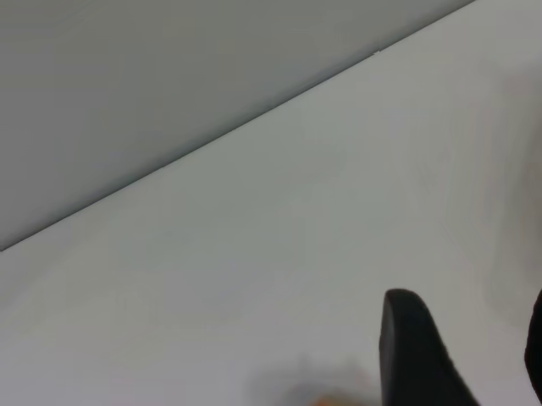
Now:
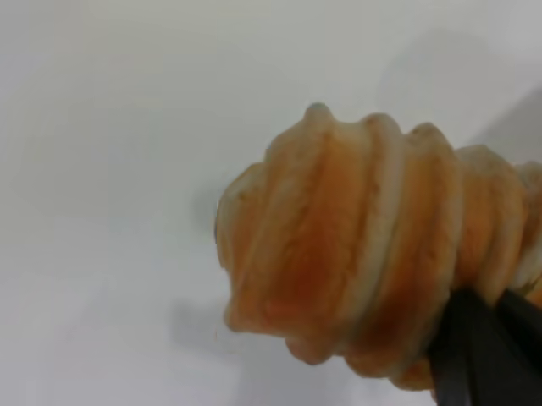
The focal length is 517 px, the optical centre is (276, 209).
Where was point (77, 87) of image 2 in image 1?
[213, 236]
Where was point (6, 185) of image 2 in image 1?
[154, 291]
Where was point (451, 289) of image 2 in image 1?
moved
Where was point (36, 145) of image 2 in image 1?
[179, 268]
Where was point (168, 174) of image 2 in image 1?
[258, 300]
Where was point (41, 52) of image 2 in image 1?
[196, 213]
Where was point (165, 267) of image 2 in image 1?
[244, 364]
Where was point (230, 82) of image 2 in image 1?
[309, 246]
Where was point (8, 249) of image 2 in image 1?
[145, 333]
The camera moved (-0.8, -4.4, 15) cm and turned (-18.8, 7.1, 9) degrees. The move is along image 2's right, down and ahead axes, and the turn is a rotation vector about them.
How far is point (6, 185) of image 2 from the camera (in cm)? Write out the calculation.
Same point in image 1: (154, 291)
Lens distortion: small
With the camera's turn undone = (154, 291) rotated by (18.8, -7.1, -9) degrees = (86, 144)
Parallax in x = 86 - 6 = 80 px
Pixels from centre = 86 - 276 = -190 px
Depth = (focal length · move right - pixels from centre · move ahead) / parallax = (517 · (-0.8) - (-190) · 15) / 80 = (-413.6 - (-2850)) / 80 = 2436.4 / 80 = 30.5 cm
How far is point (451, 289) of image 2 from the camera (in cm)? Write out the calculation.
Same point in image 1: it moved, so can't triangulate
Depth ≈ 12.0 cm
